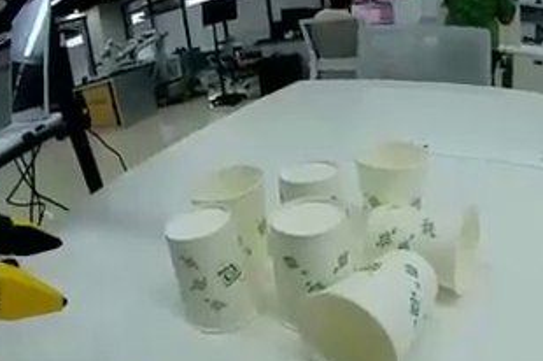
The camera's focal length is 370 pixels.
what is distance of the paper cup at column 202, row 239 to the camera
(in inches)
9.8 inches
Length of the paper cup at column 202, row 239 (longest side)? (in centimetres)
10.0 centimetres
